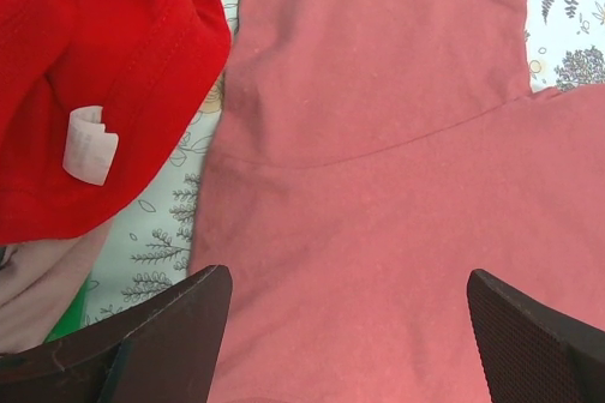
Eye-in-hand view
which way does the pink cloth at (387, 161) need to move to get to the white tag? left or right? left
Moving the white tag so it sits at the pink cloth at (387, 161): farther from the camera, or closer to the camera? farther
